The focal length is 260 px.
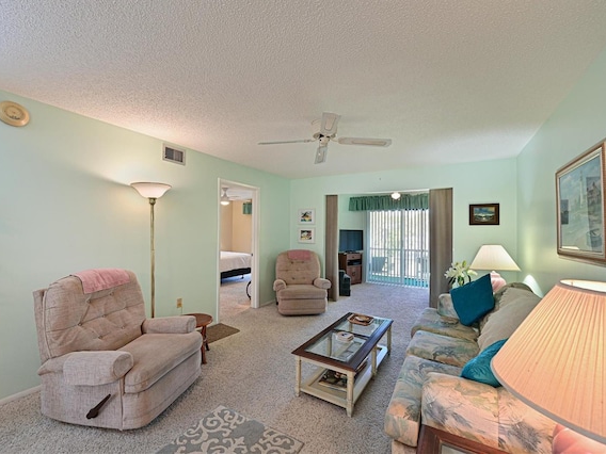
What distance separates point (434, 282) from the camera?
4369 millimetres

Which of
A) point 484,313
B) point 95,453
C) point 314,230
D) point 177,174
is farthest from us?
point 314,230

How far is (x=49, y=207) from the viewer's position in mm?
2295

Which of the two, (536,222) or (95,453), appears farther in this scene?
(536,222)

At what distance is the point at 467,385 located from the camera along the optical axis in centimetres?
129

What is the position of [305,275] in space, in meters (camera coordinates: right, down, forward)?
(0.05, 0.89, 4.74)

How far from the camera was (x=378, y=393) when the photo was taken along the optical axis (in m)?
2.20

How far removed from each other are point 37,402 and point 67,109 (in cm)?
250

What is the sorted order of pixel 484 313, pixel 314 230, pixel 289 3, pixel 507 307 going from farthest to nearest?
pixel 314 230 > pixel 484 313 > pixel 507 307 > pixel 289 3

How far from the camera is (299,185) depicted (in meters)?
5.48

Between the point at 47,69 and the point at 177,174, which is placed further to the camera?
the point at 177,174

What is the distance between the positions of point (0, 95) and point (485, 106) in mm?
3970

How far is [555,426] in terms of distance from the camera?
102 centimetres

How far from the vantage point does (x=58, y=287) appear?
73.2 inches

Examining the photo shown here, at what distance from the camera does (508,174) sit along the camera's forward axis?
3.78m

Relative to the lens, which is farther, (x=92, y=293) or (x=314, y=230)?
(x=314, y=230)

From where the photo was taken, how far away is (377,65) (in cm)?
167

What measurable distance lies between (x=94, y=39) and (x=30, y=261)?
6.21ft

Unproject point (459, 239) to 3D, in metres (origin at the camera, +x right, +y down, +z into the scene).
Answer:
(2.49, 0.20, 4.11)

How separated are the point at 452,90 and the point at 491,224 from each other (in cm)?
276

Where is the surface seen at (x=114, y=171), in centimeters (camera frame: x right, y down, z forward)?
(-199, -59, 275)

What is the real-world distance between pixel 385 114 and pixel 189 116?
185 cm

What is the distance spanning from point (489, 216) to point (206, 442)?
437cm
